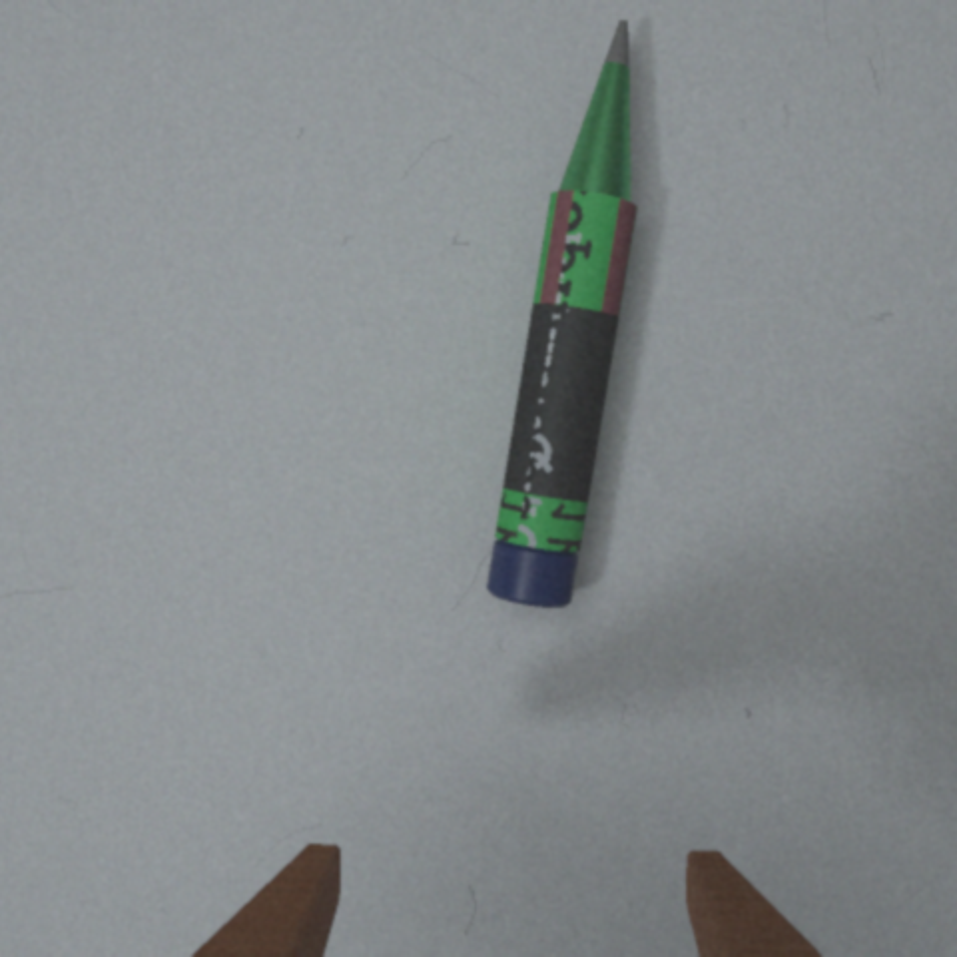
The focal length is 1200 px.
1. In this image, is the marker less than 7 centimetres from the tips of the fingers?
no
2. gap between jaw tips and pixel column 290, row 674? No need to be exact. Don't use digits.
seven centimetres
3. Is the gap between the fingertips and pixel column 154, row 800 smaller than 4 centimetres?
no
